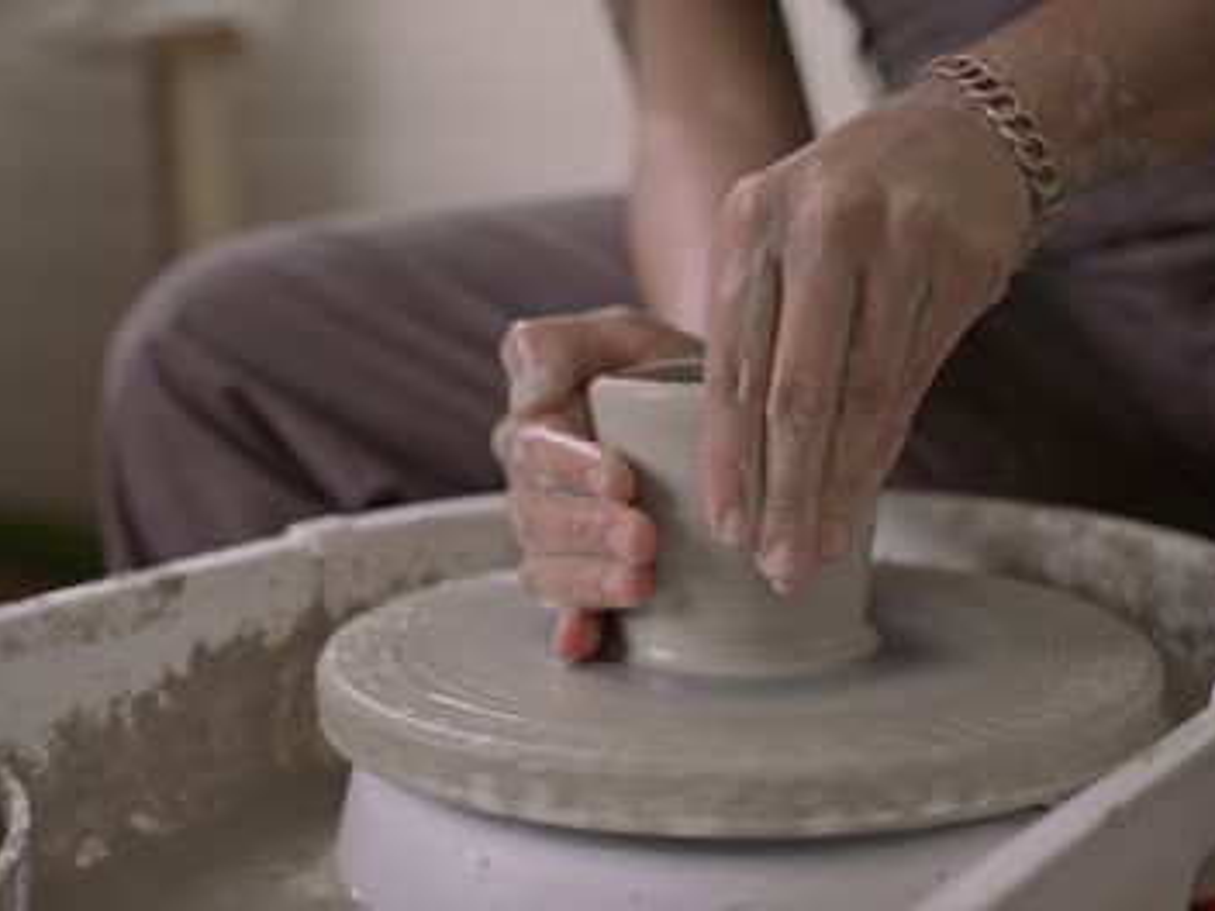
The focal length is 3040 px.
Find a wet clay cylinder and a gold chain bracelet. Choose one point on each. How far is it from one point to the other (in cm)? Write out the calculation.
Wet clay cylinder: at (712, 571), depth: about 103.5 cm
Gold chain bracelet: at (1009, 129), depth: about 103.0 cm
Gap across the image: about 18.1 cm
Depth gap = 103.5 - 103.0 = 0.5 cm
Distance = sqrt(gap across the image^2 + depth gap^2) = sqrt(18.1^2 + 0.5^2) = 18.1 cm
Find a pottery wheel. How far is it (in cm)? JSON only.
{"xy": [747, 740], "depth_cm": 96.4}
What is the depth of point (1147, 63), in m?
1.09
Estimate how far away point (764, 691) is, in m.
1.02
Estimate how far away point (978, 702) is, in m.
1.00
